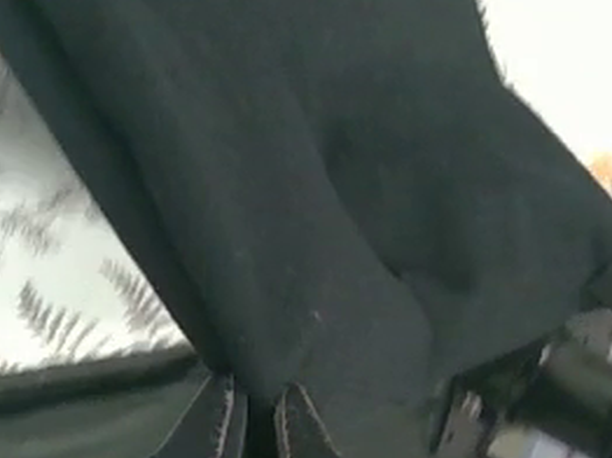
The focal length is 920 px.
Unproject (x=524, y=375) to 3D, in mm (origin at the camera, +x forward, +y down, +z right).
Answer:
(533, 85, 126)

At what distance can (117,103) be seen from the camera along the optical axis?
0.225 metres

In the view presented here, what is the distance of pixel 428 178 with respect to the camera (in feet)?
1.089

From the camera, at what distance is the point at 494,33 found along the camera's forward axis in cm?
41.7

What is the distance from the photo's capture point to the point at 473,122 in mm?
349

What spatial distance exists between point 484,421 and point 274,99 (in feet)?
1.012

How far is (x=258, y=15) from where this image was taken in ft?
0.990

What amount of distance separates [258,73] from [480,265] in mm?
100

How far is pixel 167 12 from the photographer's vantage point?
27.3 centimetres

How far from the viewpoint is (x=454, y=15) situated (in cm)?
37.4

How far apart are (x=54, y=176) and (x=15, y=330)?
0.165 ft

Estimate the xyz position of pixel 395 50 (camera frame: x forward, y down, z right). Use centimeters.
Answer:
(35.0, -6.6, 3.3)

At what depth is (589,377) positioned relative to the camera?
0.530 metres

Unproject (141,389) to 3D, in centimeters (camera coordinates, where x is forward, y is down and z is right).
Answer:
(33.0, 5.8, -6.0)

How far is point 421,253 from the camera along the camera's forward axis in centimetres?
32.2
